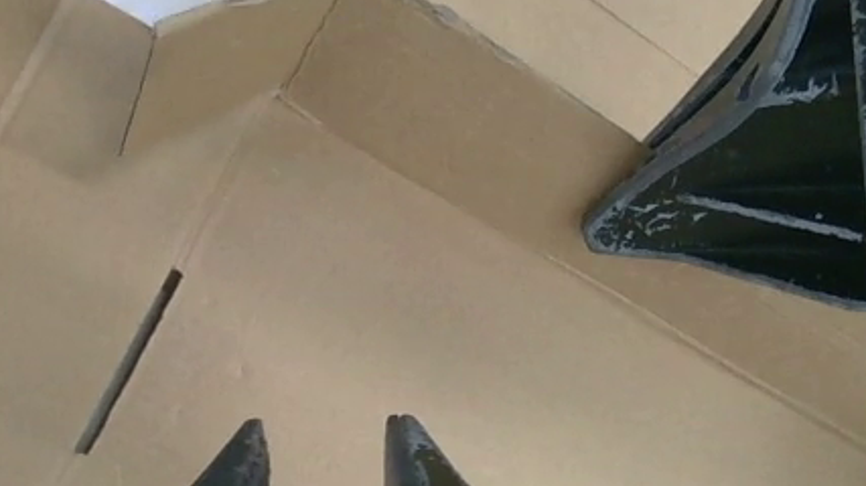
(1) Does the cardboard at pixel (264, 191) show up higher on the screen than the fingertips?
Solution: yes
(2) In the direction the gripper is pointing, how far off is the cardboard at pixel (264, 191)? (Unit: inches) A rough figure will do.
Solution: about 5 in
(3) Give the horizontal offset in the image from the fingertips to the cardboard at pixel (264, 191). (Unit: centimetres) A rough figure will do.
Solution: 2 cm to the left
